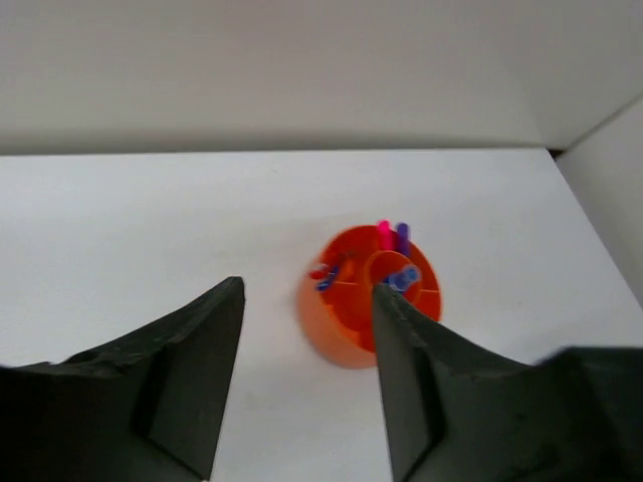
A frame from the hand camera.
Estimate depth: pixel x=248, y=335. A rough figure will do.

44 centimeters

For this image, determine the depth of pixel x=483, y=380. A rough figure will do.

5 centimeters

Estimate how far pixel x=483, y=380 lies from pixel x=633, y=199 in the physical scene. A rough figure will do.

93 centimeters

